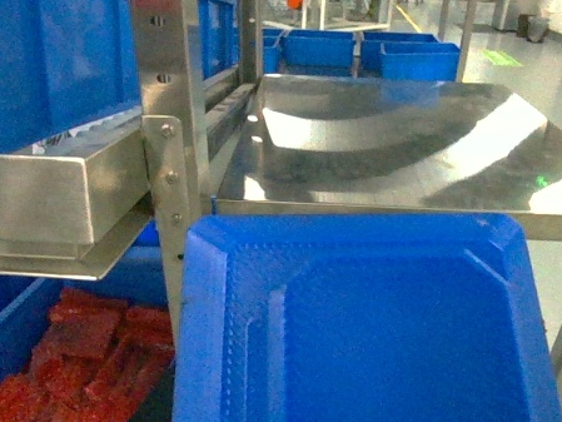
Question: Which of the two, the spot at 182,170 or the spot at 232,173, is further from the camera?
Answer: I'd go with the spot at 232,173.

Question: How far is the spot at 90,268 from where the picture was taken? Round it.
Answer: I'd estimate 42 cm.

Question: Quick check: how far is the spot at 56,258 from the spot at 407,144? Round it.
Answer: Approximately 56 cm.

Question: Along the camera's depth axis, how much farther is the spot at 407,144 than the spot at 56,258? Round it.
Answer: Depth difference is 38 cm.

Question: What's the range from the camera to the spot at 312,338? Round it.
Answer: Roughly 6 cm.

